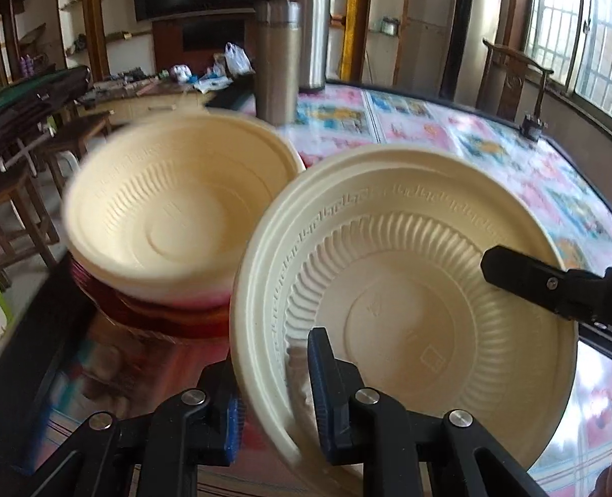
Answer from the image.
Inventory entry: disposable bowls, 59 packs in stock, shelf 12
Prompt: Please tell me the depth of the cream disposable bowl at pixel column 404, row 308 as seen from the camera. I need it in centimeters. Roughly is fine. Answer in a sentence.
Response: By my estimate, the cream disposable bowl at pixel column 404, row 308 is 14 cm from the camera.

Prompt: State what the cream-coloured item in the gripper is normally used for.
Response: It is normally used for holding and serving food.

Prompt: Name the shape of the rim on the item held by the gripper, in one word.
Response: Round

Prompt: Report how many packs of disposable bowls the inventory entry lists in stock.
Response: The entry lists 59 packs in stock.

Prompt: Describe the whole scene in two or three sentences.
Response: A black gripper holds a cream bowl with a ribbed inside over a table with a colourful patterned cover. Another cream bowl rests on a reddish item to the left, and metallic cylindrical containers stand behind. Wooden stools, a cluttered surface and a barred window can be seen in the background.

